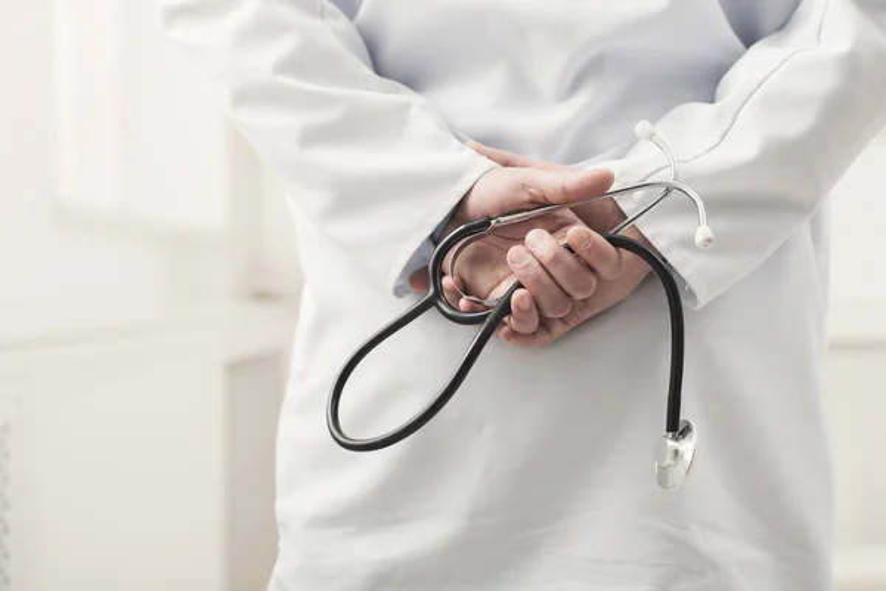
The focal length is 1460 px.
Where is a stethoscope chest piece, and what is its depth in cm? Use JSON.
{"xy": [675, 455], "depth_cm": 93.8}
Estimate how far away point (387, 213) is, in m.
1.016
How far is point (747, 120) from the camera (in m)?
0.998
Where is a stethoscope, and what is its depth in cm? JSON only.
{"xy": [501, 308], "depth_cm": 93.8}
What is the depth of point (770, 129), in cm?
99.1
